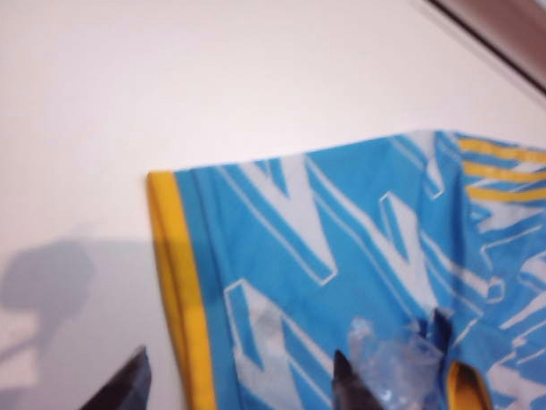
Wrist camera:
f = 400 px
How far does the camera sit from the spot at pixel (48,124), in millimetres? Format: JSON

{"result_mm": 179}

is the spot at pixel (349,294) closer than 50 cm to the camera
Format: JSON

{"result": true}

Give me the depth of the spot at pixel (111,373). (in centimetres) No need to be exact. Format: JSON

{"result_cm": 16}

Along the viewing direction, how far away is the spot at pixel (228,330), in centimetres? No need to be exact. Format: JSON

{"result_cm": 19}

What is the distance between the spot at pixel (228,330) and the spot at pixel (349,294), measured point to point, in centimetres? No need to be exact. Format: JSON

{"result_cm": 7}

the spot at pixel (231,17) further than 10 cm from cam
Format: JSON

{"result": true}

